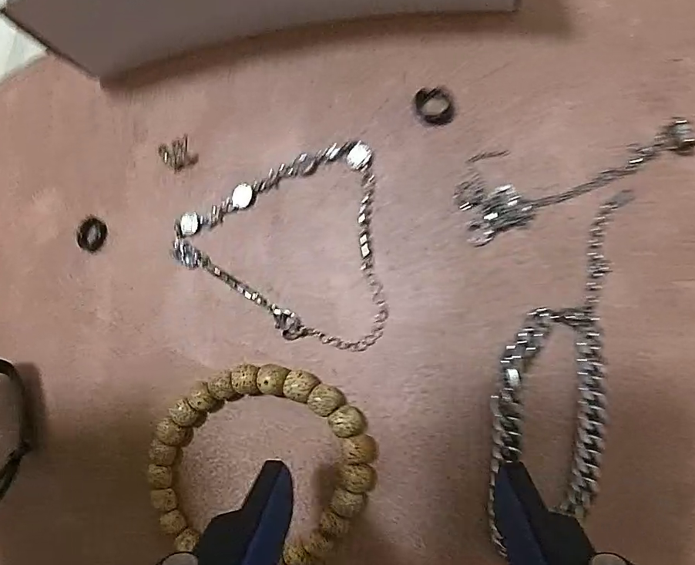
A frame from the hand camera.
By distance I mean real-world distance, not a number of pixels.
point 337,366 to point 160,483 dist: 76 mm
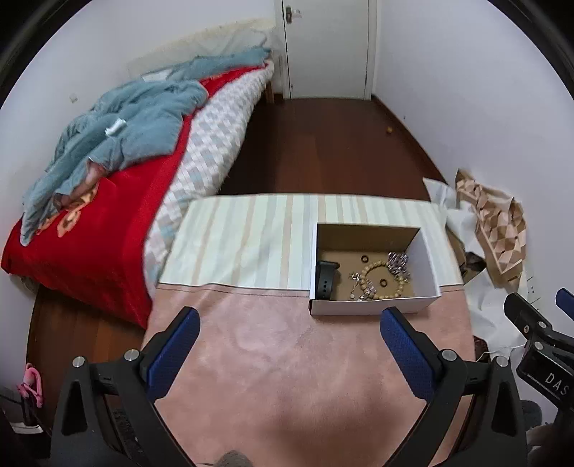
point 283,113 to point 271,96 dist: 347 mm
